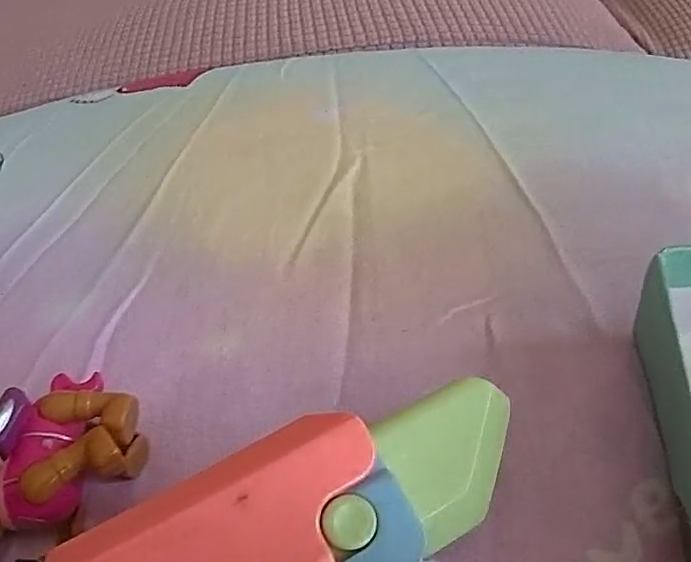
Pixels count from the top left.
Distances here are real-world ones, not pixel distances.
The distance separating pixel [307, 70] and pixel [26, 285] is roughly 6.7 inches.
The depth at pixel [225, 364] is 6.8 inches.
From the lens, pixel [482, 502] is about 4.8 inches away.
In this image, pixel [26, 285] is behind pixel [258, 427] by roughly 2.0 inches.
